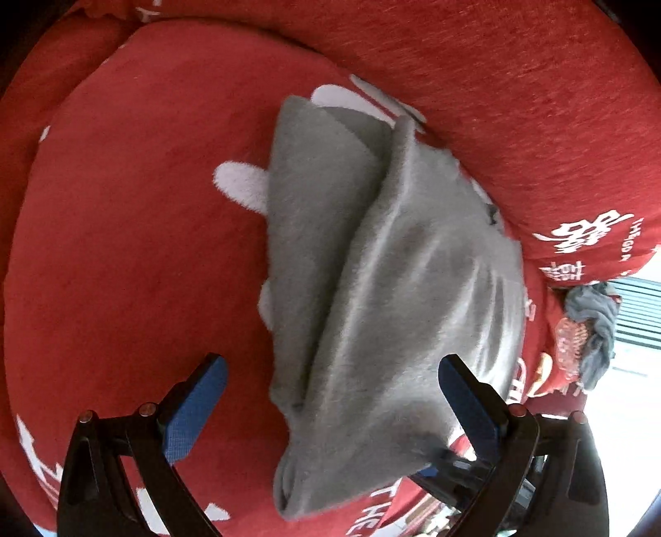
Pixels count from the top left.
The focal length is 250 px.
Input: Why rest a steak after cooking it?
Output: So it keeps its juices
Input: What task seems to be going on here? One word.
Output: Folding
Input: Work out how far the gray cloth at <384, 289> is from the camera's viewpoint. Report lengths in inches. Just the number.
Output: 5.5
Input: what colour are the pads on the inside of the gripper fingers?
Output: The finger pads are blue.
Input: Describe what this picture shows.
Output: A wrist-camera view of a two-fingered gripper over a folded piece of fabric lying on a soft, printed surface, with more fabric and a bright area at the right.
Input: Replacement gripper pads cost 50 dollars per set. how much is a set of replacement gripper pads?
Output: 50 dollars
